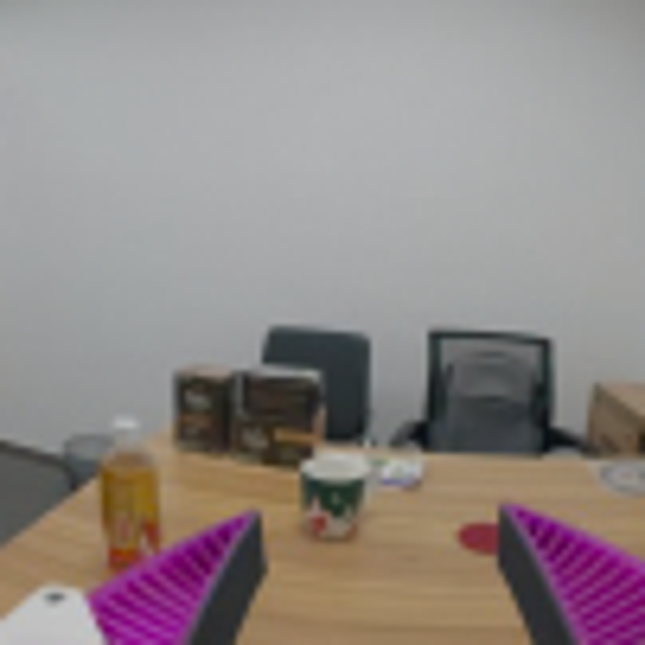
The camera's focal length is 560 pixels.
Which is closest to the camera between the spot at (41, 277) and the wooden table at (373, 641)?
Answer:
It looks like the wooden table at (373, 641) is nearer.
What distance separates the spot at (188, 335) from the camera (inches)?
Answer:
Estimated at 86 inches.
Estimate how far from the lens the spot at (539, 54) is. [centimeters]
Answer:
Its depth is about 193 centimeters.
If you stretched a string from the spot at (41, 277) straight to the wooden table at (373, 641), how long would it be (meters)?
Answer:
It's about 2.21 meters.
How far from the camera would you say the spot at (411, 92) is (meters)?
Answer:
The camera is 1.99 meters from the spot at (411, 92).
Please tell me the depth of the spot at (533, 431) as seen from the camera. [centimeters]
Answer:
About 158 centimeters.
